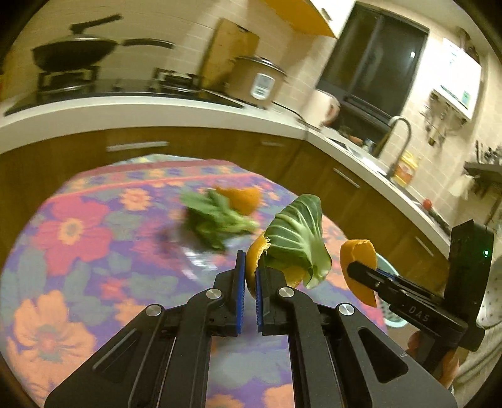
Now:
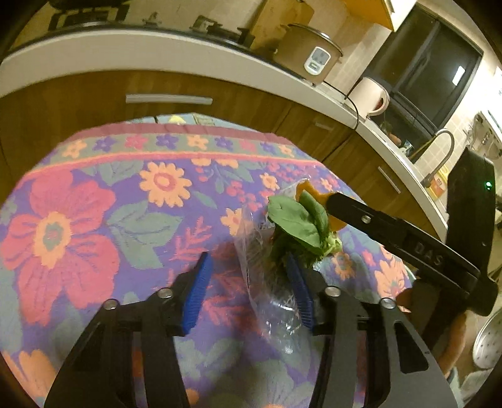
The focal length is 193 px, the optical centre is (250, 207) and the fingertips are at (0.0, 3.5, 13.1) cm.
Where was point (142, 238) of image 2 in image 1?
[122, 227]
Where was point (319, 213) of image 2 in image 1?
[218, 199]
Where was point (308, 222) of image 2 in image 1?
[212, 205]
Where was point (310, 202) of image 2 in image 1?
[212, 194]
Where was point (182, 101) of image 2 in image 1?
[146, 146]
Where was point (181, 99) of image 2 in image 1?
[145, 145]
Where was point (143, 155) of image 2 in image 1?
[123, 184]
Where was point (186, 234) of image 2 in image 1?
[147, 223]
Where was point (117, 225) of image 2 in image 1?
[109, 221]
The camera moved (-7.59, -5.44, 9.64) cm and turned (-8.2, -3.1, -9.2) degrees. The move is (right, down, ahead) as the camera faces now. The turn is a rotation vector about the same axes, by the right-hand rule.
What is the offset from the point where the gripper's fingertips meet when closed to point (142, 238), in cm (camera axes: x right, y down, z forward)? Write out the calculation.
In image 1: (122, 227)
Lens distortion: too large to triangulate
Estimated depth ≈ 12.6 cm
Right of the camera ≈ -8.0 cm
Down from the camera ≈ 2.3 cm
From the fingertips = (right, down, depth) - fingertips = (-8.0, 2.3, 12.6) - (0.0, 3.5, 13.1) = (-8.0, -1.2, -0.5) cm
Between the fingers? no
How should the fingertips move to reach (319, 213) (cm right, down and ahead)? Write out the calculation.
In image 1: (218, 199)
Lens distortion: small
With the camera's turn undone = (218, 199) rotated by (8.2, 3.1, 9.2) degrees = (232, 167)
Shift in x = 232 - 319 = -87 px
Pixels from centre = 232 - 250 = -18 px
Depth = (focal length × move right - pixels from centre × move ahead) / shift = (193 × (-7.59) - (-18) × 9.64) / (-87) = (-1464.87 - (-173.52)) / (-87) = -1291.35 / (-87) = 14.8 cm
Right of the camera ≈ 5.5 cm
Down from the camera ≈ 0.5 cm
From the fingertips = (right, down, depth) - fingertips = (5.5, 0.5, 14.8) - (0.0, 3.5, 13.1) = (5.5, -3.0, 1.7) cm
Between the fingers? no
